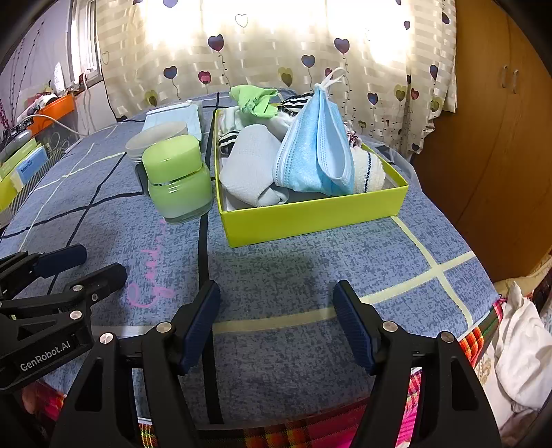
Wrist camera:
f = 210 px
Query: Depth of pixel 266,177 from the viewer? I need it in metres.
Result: 0.140 metres.
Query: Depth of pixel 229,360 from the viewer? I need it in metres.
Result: 0.091 metres.
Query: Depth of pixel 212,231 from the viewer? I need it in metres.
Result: 0.158 metres.
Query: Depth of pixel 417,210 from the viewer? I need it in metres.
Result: 0.173 metres.
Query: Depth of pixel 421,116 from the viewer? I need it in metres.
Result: 0.596 metres.
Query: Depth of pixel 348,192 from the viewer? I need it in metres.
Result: 0.134 metres.
